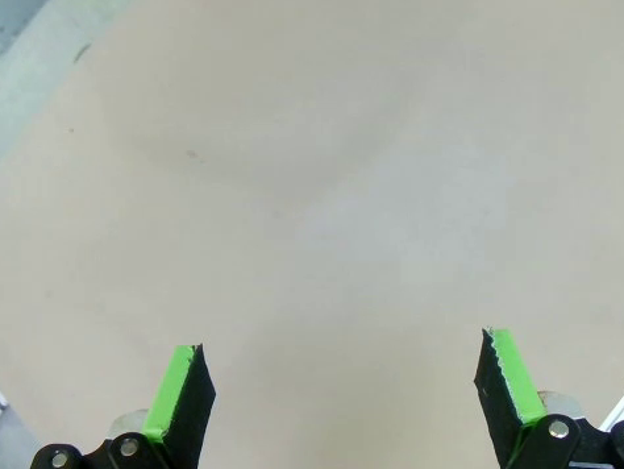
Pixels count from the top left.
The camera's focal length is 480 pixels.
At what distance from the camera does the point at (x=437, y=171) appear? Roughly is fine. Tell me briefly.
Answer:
Around 38 cm.
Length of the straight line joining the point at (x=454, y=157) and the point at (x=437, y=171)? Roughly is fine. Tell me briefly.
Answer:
Straight line: 2 cm.
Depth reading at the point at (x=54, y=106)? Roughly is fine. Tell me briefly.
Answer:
Roughly 43 cm from the viewpoint.
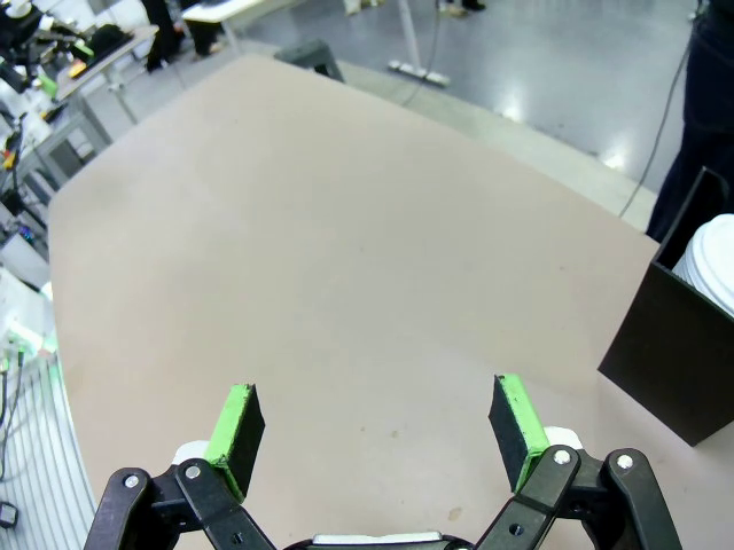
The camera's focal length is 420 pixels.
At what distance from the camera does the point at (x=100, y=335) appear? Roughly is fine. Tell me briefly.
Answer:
Around 46 cm.
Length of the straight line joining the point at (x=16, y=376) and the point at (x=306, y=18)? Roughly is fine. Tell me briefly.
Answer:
Straight line: 429 cm.
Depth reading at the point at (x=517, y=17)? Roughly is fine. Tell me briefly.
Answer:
Roughly 273 cm from the viewpoint.
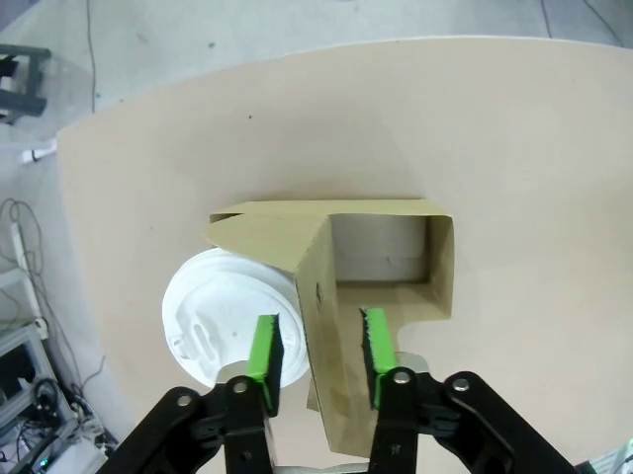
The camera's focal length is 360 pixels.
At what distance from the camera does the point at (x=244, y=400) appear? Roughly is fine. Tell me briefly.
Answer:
Around 10 cm.
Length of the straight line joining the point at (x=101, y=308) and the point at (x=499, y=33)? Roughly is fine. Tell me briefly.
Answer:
Straight line: 141 cm.
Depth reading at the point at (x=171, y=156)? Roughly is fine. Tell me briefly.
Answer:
Roughly 34 cm from the viewpoint.
